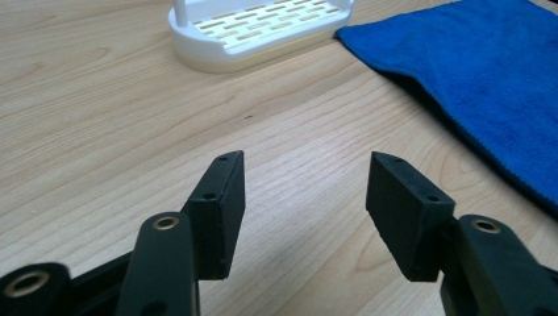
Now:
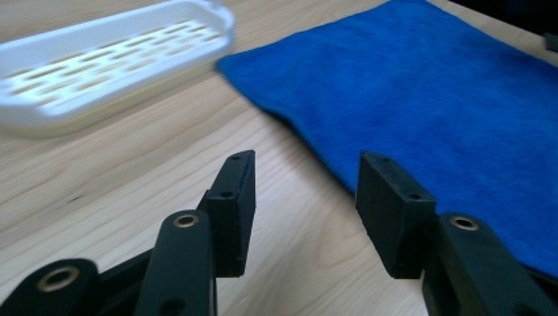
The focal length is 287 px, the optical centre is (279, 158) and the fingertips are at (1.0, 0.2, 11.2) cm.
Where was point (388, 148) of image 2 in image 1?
[493, 113]
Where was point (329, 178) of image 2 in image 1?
[443, 128]
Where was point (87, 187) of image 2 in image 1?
[255, 110]
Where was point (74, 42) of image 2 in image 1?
[230, 3]
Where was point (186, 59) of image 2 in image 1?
[315, 25]
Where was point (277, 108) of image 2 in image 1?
[398, 69]
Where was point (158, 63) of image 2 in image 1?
[294, 26]
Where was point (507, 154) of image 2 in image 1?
out of view
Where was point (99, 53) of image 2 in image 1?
[247, 14]
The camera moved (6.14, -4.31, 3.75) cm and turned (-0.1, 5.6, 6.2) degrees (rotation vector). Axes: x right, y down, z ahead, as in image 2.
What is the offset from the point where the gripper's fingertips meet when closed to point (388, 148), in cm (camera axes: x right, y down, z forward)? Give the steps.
Match in image 1: (493, 113)
Lens distortion: small
Corrected for the turn = (493, 113) rotated by (0.1, -5.6, -6.2) degrees = (447, 95)
Disparity in x = 447 - 388 = 59 px
Pixels from centre = 447 - 279 = 168 px
Depth = (focal length * move right - pixels from centre * move ahead) / disparity = (287 * 6.14 - 168 * 3.75) / 59 = (1762.18 - 630) / 59 = 1132.18 / 59 = 19.2 cm
Right of the camera = (x - centre x) * depth / focal length = (388 - 279) * 19.2 / 287 = 7.3 cm
Down from the camera = (y - centre y) * depth / focal length = (148 - 158) * 19.2 / 287 = -0.7 cm
From the fingertips = (right, down, depth) - fingertips = (7.3, -0.7, 19.2) - (1.0, 0.2, 11.2) = (6.3, -0.9, 8.0) cm
Is that point where the fingertips would close? no
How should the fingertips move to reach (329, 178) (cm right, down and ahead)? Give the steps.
Match in image 1: (443, 128)
Lens distortion: small
Corrected for the turn = (443, 128) rotated by (0.1, -5.6, -6.2) degrees = (404, 114)
Disparity in x = 404 - 329 = 75 px
Pixels from centre = 404 - 279 = 125 px
Depth = (focal length * move right - pixels from centre * move ahead) / disparity = (287 * 6.14 - 125 * 3.75) / 75 = (1762.18 - 468.75) / 75 = 1293.43 / 75 = 17.2 cm
Right of the camera = (x - centre x) * depth / focal length = (329 - 279) * 17.2 / 287 = 3.0 cm
Down from the camera = (y - centre y) * depth / focal length = (178 - 158) * 17.2 / 287 = 1.2 cm
From the fingertips = (right, down, depth) - fingertips = (3.0, 1.2, 17.2) - (1.0, 0.2, 11.2) = (2.0, 1.0, 6.0) cm
Is that point where the fingertips would close? no
